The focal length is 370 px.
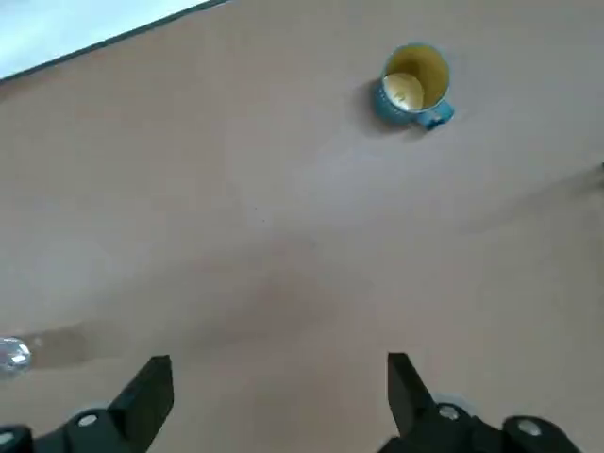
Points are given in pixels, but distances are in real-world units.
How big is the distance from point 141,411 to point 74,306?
1.839ft

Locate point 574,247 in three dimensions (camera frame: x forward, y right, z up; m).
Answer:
(0.532, 0.398, -0.029)

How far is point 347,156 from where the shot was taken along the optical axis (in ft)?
1.757

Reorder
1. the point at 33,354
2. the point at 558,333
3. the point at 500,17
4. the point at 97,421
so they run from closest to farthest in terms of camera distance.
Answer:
the point at 97,421 → the point at 500,17 → the point at 558,333 → the point at 33,354

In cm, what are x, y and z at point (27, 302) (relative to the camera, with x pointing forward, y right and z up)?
(57.6, -43.8, -11.8)

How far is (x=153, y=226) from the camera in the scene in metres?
0.558

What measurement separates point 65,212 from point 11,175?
0.331 ft

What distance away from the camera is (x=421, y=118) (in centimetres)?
49.4

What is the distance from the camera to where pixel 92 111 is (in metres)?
0.547

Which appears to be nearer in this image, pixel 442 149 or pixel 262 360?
pixel 442 149

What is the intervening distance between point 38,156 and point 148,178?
0.579 ft

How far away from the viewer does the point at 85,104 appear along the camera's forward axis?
0.546 metres

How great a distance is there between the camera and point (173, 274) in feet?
1.847

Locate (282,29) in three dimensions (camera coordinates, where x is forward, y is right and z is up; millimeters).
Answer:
(524, -30, 286)

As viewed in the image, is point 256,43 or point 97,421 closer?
point 97,421

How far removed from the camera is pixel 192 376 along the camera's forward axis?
0.576m

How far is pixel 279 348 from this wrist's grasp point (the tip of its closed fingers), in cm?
43.2

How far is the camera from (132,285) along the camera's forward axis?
567 mm

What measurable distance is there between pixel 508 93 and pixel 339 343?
1.448 ft

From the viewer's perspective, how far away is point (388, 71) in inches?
19.58

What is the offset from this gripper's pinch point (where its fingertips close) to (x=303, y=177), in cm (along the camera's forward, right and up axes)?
(38.6, 0.9, 12.9)

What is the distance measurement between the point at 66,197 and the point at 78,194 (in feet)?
0.066

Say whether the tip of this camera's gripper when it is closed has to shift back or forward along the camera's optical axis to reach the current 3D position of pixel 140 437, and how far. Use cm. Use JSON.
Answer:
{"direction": "back", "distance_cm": 4.3}

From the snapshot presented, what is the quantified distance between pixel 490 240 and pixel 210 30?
51.2 cm

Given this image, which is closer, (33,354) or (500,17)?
(500,17)

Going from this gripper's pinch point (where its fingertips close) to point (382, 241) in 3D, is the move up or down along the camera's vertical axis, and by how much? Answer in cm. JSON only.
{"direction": "up", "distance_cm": 3.5}

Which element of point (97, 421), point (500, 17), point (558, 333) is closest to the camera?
point (97, 421)
